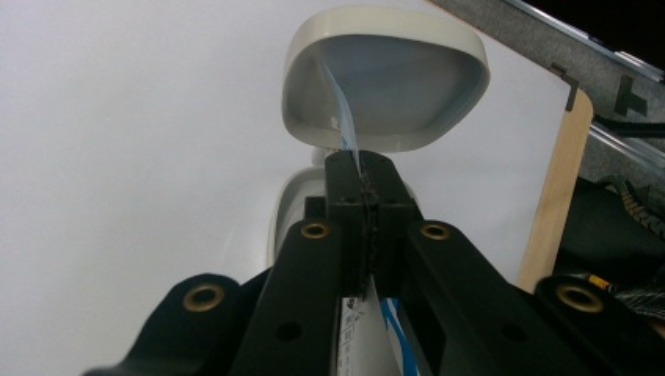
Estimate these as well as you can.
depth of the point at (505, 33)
124.8 centimetres.
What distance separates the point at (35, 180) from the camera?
23.5 centimetres.
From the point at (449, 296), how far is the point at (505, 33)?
146.4 centimetres.
